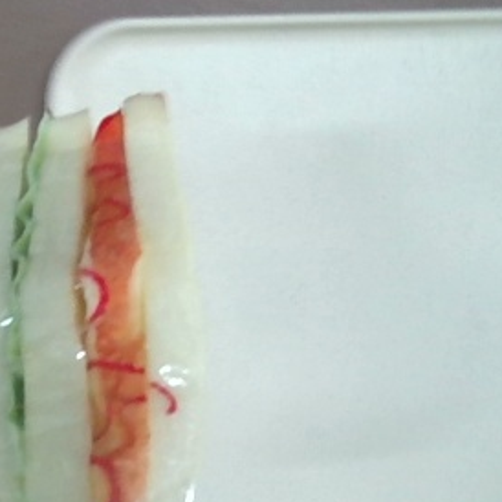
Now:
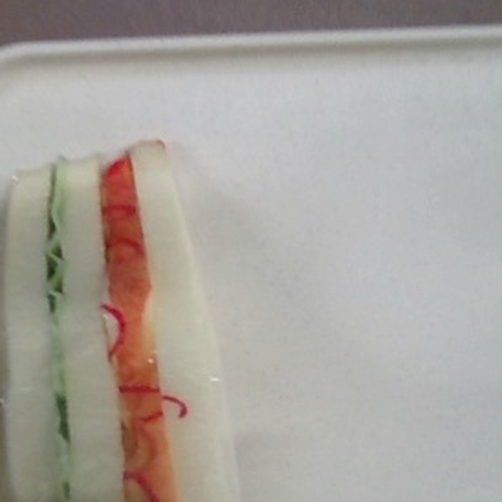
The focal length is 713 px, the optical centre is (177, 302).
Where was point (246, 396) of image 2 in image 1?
[274, 286]
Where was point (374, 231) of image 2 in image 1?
[371, 162]
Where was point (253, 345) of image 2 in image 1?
[280, 247]
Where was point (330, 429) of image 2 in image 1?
[335, 311]
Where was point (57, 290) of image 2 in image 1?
moved
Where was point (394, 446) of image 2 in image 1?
[382, 324]
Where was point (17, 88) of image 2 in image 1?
[112, 52]
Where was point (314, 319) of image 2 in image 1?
[325, 228]
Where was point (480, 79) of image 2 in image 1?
[451, 49]
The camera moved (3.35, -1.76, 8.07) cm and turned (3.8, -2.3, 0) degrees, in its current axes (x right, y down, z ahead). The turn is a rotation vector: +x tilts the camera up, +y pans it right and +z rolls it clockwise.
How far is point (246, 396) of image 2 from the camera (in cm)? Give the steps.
Same point in image 1: (274, 286)
Lens distortion: small
Corrected for the turn = (274, 286) rotated by (-3.8, 2.3, 0) degrees = (303, 333)
Disparity in y = 333 - 396 = -63 px
Pixels from centre = 333 - 302 = 31 px
Depth = (focal length * move down - pixels from centre * move ahead) / disparity = (713 * (-1.76) - 31 * 8.07) / (-63) = (-1254.88 - 250.17) / (-63) = -1505.05 / (-63) = 23.9 cm
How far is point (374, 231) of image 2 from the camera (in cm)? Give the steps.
Same point in image 1: (371, 162)
Lens distortion: small
Corrected for the turn = (371, 162) rotated by (-3.8, 2.3, 0) degrees = (400, 209)
Disparity in x = 400 - 374 = 26 px
Pixels from centre = 400 - 177 = 223 px
Depth = (focal length * move right - pixels from centre * move ahead) / disparity = (713 * 3.35 - 223 * 8.07) / 26 = (2388.55 - 1799.61) / 26 = 588.94 / 26 = 22.7 cm
